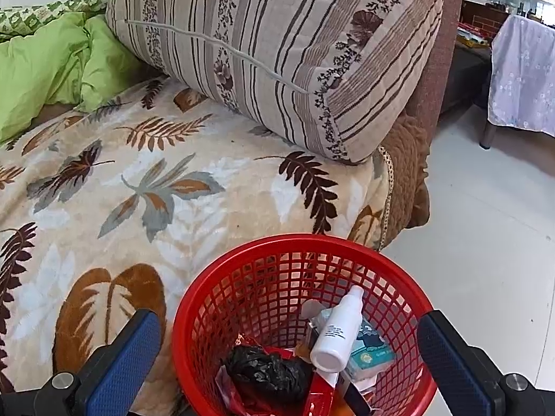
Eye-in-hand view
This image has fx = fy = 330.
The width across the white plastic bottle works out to 2.8 centimeters.
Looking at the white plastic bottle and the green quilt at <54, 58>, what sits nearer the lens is the white plastic bottle.
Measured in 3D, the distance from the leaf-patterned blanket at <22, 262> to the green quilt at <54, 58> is 58.7 centimeters.
